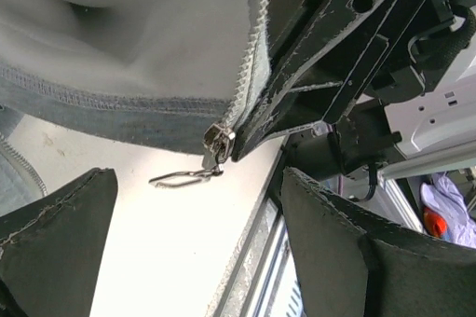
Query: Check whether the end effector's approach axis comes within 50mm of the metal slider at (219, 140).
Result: yes
